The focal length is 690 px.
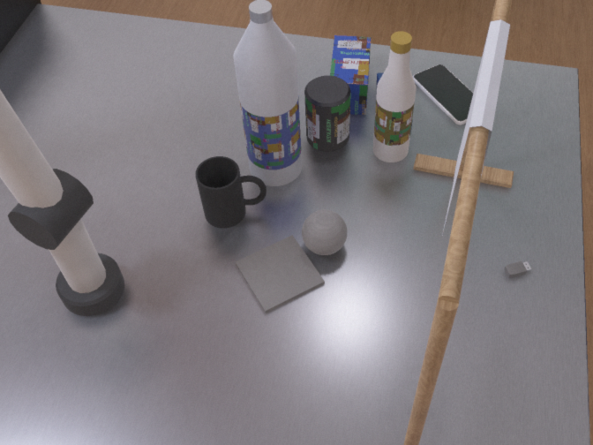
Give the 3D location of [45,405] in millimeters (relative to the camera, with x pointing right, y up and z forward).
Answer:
(-327, -239, 910)

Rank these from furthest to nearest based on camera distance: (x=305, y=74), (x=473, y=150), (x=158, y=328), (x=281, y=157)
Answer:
(x=305, y=74) → (x=281, y=157) → (x=158, y=328) → (x=473, y=150)

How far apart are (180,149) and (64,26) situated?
441 millimetres

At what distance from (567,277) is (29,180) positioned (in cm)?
74.0

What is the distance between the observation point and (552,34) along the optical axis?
251.8 centimetres

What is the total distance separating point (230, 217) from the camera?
105.8 cm

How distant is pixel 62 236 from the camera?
84.6 cm

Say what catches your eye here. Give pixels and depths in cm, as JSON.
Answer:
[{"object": "can", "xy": [327, 113], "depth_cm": 108.9}, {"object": "phone", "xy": [446, 92], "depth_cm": 123.1}, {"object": "mug", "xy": [228, 198], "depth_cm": 102.3}, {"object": "plug", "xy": [517, 269], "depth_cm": 99.3}]

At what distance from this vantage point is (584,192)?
6.759 feet

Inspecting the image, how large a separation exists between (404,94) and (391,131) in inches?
2.91

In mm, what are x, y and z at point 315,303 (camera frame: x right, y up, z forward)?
(27, -116, 986)

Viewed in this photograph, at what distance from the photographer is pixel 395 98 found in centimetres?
103.3

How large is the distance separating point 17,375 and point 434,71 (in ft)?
2.821

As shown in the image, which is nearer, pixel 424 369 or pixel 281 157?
pixel 424 369

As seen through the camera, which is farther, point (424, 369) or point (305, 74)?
point (305, 74)

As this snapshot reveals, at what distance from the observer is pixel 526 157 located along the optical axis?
1.139 meters

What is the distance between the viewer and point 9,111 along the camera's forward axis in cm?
75.1

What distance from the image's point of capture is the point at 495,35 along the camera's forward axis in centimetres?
67.2
